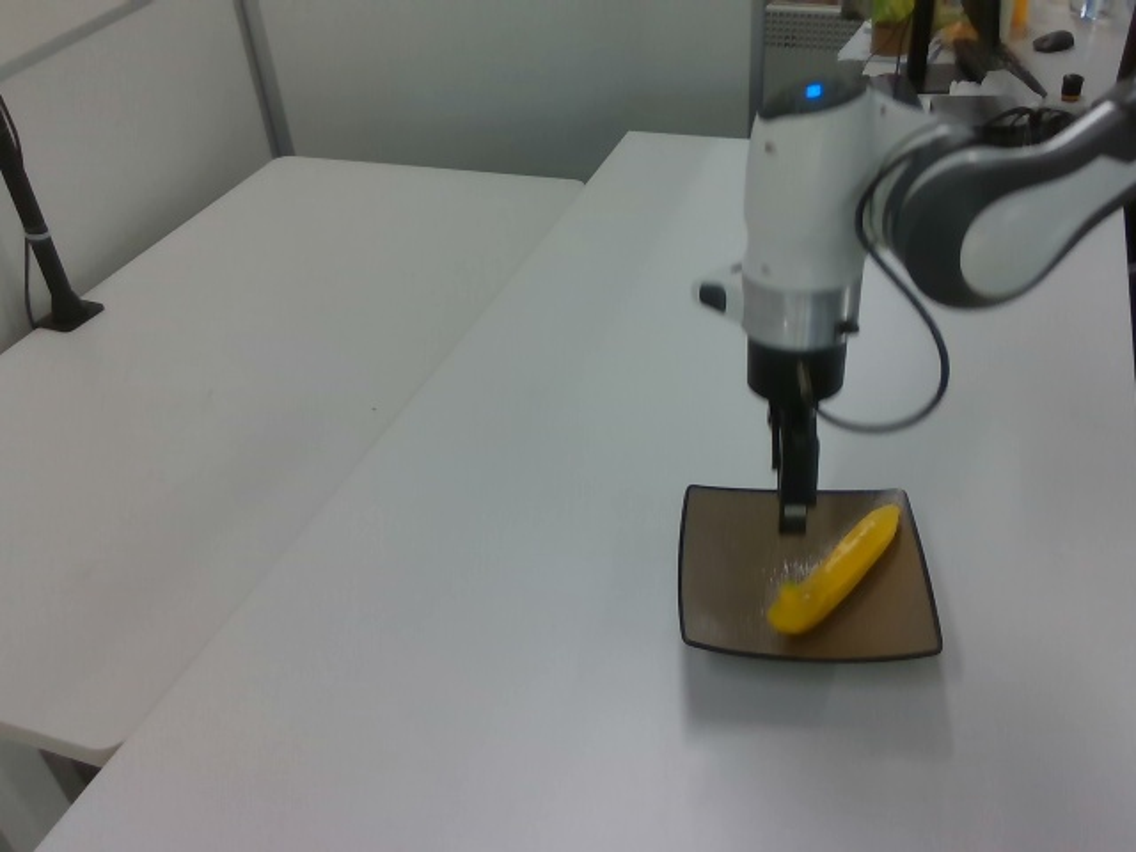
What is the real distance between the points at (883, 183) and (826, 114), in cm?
7.1
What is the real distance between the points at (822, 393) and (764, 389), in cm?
4.4
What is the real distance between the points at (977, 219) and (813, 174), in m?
0.111
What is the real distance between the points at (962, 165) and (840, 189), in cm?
7.9
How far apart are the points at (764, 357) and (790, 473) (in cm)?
8.9
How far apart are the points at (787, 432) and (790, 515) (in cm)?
7.1
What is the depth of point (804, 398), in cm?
81.9
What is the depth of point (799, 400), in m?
0.820
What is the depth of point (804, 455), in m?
0.810
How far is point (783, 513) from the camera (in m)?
0.865
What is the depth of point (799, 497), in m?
0.830
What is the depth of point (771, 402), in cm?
83.0
